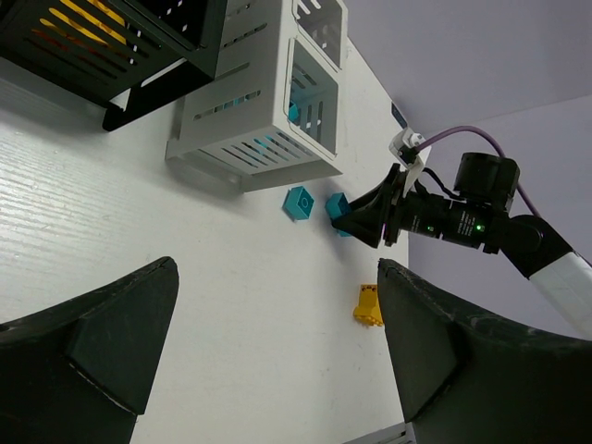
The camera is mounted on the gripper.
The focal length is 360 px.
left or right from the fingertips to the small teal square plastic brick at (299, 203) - right
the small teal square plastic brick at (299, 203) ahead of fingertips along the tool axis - 246mm
